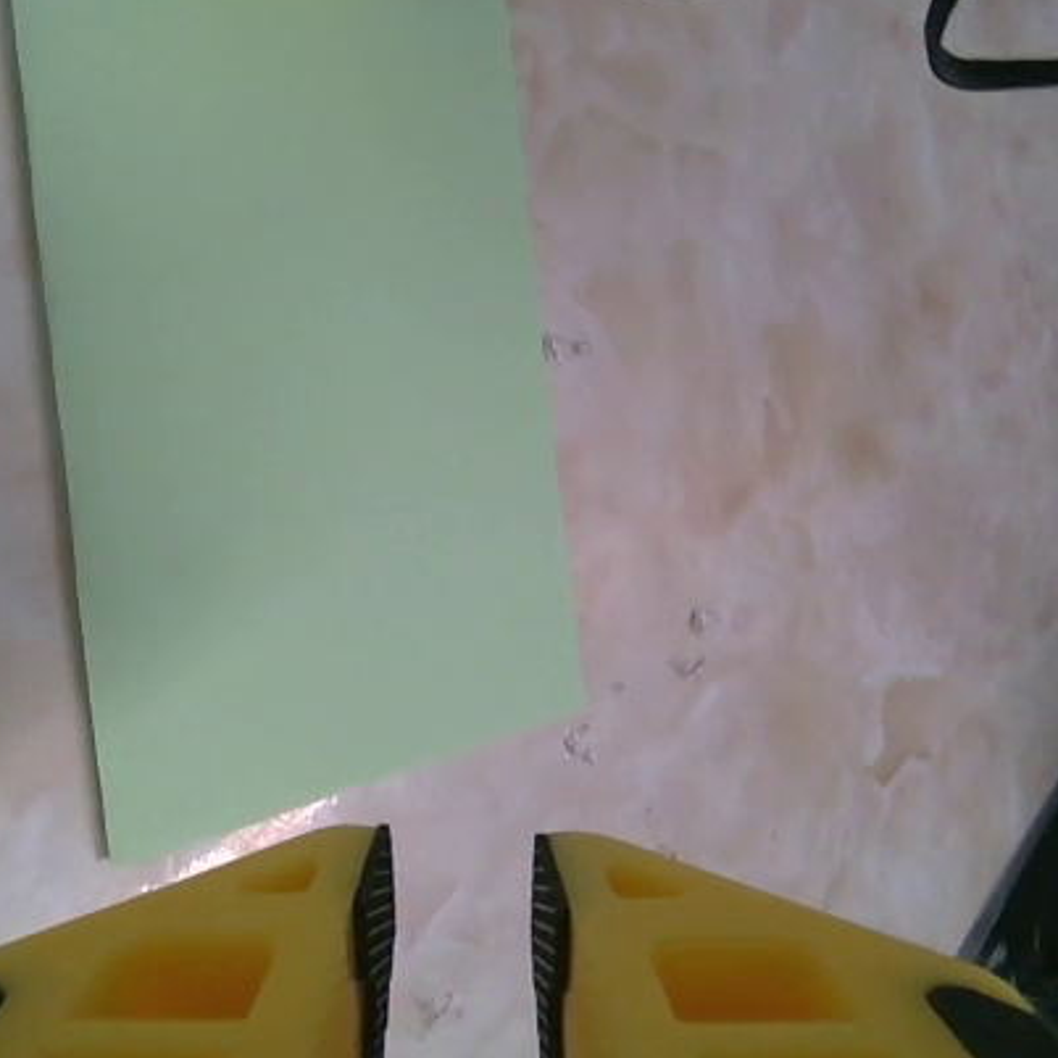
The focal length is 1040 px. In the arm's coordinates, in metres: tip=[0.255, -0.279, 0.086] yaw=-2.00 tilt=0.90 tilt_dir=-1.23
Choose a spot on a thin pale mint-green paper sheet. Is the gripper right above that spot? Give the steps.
Thin pale mint-green paper sheet: at (277, 164)
Where the gripper would land: (128, 787)
Error right in the image ≈ 0.020 m
Error up in the image ≈ 0.098 m
Image right, in the arm's axes = (cos(yaw), sin(yaw)) = (cos(-2.00), sin(-2.00)) = (-0.416, -0.909)
Image up, in the arm's axes = (-sin(yaw), cos(yaw)) = (0.909, -0.416)
Move = error right × image right + error up × image up = 0.020 × (-0.416, -0.909) + 0.098 × (0.909, -0.416) = (0.081, -0.059) m
New position = tip + move = (0.255, -0.279) + (0.081, -0.059) = (0.336, -0.338) m
Length of the move = √(0.081² + (-0.059)²) = 0.100 m
Lined up (within 0.02 m)? 0.100 ≥ 0.02, so no
